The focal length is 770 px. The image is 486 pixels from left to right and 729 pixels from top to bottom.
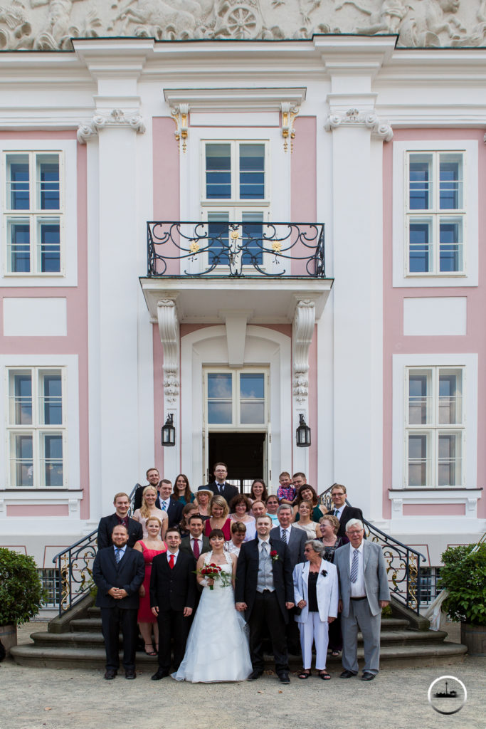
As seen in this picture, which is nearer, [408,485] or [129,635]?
[129,635]

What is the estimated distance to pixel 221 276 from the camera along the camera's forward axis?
36.0ft

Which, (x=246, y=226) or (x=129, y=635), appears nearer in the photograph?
(x=129, y=635)

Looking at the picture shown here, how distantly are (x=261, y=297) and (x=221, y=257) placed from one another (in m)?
1.10

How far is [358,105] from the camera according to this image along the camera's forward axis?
40.4 feet

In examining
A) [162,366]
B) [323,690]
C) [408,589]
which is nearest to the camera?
[323,690]

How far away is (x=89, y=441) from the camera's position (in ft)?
40.0

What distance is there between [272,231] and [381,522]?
4.83 meters

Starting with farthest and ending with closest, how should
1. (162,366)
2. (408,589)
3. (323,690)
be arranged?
(162,366)
(408,589)
(323,690)

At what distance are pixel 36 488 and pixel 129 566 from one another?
4.52 meters

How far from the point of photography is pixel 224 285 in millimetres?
11070

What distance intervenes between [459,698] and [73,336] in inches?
307

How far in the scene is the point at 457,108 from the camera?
12.5 metres

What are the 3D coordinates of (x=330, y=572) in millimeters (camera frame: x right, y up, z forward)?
(903, -2147, 7973)

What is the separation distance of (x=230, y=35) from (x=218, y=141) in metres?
1.72

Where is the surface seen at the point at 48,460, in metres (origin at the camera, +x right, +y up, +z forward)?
(-3.09, -1.53, 12.26)

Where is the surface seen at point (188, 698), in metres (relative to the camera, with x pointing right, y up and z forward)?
(-0.51, -3.13, 7.25)

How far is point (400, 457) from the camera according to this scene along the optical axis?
12164mm

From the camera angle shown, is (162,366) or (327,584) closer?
(327,584)

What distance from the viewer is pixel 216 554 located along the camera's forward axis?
7930 millimetres

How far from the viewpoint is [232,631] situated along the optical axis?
778cm

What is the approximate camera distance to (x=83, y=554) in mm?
11680

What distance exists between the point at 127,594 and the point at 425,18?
10180mm
